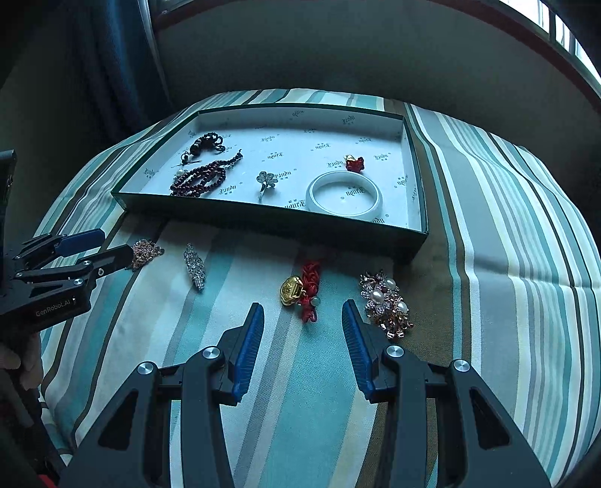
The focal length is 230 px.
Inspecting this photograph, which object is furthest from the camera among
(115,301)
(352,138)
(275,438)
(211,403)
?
(352,138)

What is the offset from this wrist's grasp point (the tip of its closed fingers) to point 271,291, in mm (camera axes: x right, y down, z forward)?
(-23, -8, 33)

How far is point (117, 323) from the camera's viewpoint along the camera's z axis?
0.486 feet

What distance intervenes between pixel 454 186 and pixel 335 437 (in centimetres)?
27.0

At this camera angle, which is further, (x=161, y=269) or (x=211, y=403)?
(x=161, y=269)

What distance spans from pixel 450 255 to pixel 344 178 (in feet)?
0.41

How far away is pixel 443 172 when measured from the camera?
231 millimetres

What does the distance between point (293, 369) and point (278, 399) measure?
22 millimetres

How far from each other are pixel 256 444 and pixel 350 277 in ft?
0.44

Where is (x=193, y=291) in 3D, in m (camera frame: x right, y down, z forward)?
(-0.086, 0.031, 0.165)

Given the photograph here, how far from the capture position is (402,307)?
0.443 ft

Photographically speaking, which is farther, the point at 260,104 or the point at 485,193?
the point at 260,104

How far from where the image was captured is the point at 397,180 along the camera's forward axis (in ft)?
0.72

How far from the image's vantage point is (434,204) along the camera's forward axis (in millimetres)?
201

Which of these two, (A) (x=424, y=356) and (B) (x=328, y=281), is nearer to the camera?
(A) (x=424, y=356)

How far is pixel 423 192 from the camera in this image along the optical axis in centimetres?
16.1

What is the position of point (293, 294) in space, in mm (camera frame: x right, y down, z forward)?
(-6, 29, 153)

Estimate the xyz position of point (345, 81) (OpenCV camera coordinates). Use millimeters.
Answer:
(139, -550, 585)

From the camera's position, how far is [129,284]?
0.559ft

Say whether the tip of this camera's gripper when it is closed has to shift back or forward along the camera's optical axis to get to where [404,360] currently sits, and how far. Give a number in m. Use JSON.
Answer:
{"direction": "back", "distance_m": 0.059}

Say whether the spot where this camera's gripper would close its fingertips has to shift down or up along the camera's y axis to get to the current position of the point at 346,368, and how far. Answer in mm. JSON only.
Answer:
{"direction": "down", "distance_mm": 37}

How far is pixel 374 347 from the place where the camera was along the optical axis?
0.08 metres

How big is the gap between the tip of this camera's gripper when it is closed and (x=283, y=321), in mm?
27

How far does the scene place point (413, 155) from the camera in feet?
0.65

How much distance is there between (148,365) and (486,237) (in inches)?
10.64

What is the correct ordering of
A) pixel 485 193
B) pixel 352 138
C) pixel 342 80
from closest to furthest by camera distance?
pixel 485 193, pixel 352 138, pixel 342 80

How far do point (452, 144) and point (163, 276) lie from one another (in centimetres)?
45.2
